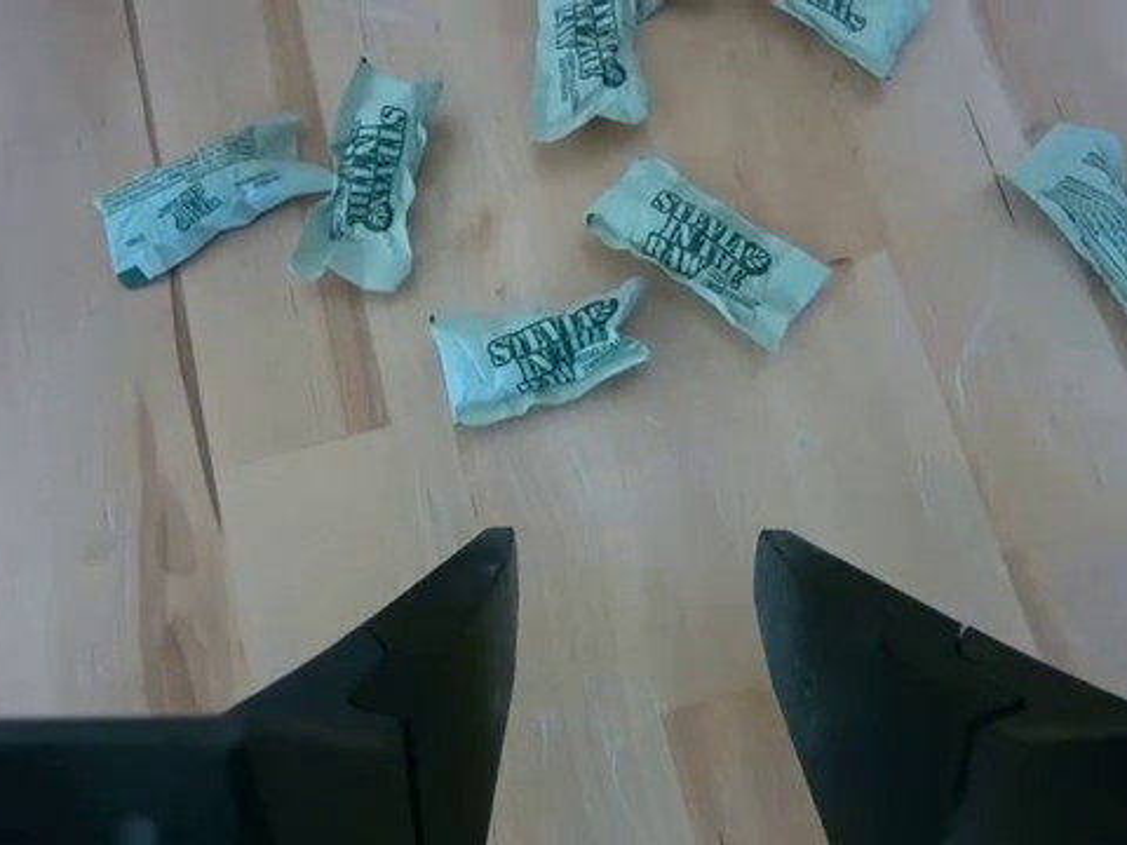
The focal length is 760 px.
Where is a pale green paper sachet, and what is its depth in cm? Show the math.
Position in the image: (653, 219)
Endpoints: (613, 187), (801, 311)
Span in the image = √((801 − 613)² + (311 − 187)²) = 225 px
Physical span ≈ 5.5 cm
Depth = focal length × physical span / span in the image = 760 × 5.5 / 225 = 18.6 cm
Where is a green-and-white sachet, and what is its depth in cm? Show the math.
Position in the image: (358, 242)
Endpoints: (347, 278), (408, 83)
Span in the image = √((408 − 347)² + (278 − 83)²) = 204 px
Physical span ≈ 5.0 cm
Depth = focal length × physical span / span in the image = 760 × 5.0 / 204 = 18.6 cm
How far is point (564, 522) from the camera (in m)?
0.177
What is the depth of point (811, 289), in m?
0.184
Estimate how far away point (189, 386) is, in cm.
18.3
